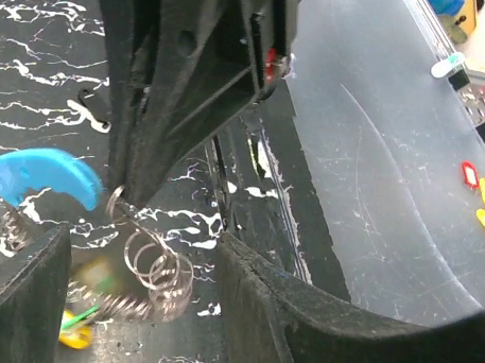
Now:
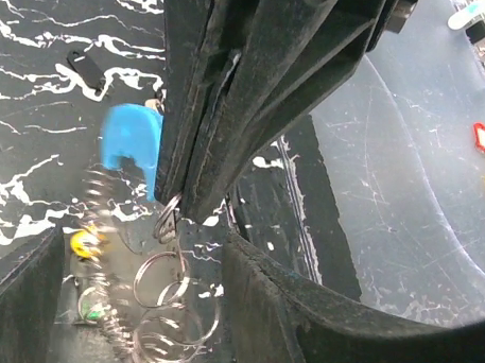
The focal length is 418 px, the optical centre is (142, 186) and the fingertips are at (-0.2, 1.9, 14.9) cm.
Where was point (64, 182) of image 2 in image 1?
[72, 203]
